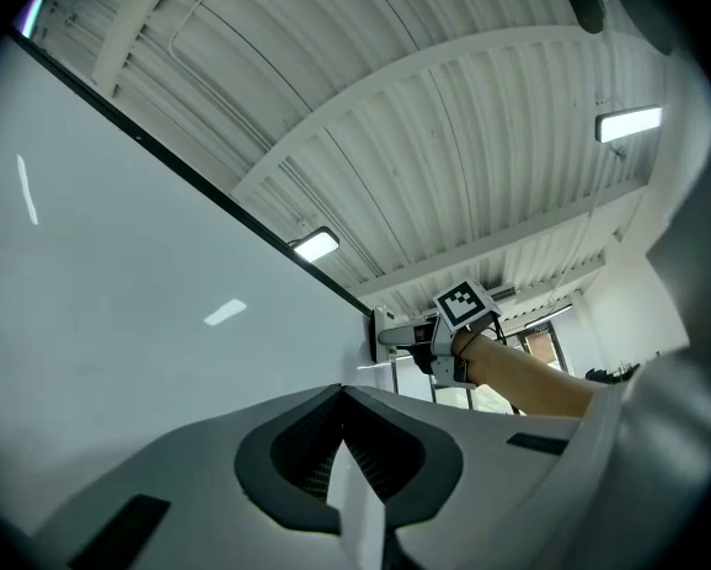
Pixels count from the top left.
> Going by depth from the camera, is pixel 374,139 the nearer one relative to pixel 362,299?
Yes
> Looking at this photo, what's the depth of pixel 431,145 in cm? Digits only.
113.1
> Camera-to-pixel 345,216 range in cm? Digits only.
163.3
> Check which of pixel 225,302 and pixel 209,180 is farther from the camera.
pixel 209,180
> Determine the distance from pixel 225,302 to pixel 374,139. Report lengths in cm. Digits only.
141.1
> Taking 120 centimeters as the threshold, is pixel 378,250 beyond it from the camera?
Yes
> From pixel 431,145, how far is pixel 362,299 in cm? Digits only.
187.1
